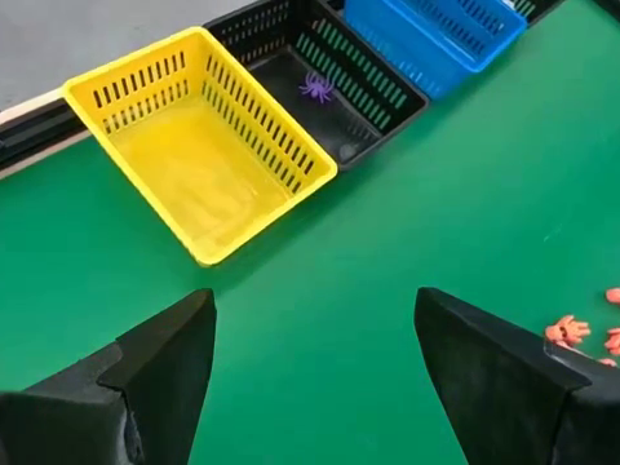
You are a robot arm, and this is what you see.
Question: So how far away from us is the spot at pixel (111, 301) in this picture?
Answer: 25.7 cm

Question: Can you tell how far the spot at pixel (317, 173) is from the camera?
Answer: 28.7 cm

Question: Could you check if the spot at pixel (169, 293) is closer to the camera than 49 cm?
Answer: yep

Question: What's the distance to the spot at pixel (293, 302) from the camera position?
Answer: 29.1 cm

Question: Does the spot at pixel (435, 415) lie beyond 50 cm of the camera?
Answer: nope

